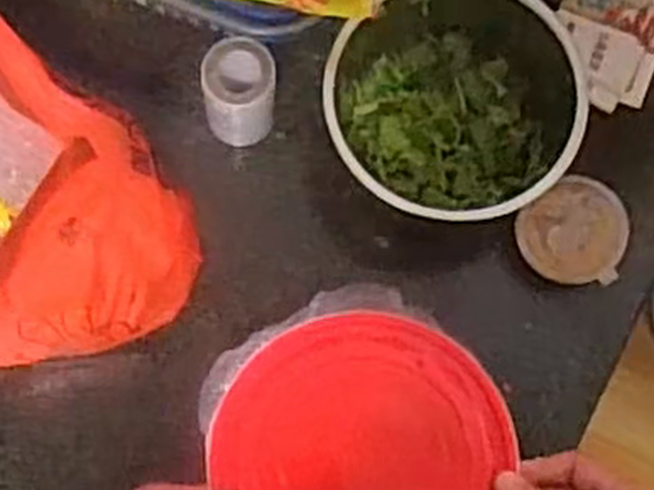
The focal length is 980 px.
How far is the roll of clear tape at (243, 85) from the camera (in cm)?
58.9
